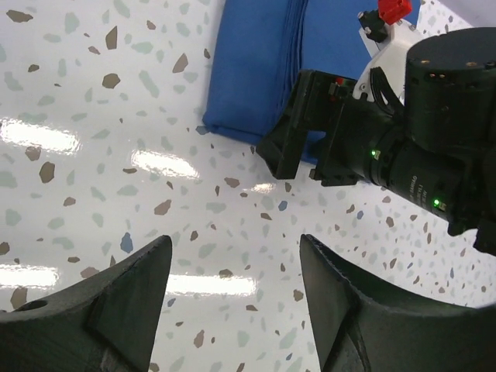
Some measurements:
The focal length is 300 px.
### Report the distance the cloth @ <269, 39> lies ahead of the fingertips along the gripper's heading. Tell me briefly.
Close to 30.0 centimeters.

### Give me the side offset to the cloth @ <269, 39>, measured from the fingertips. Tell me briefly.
Just about 3.0 centimeters to the right.

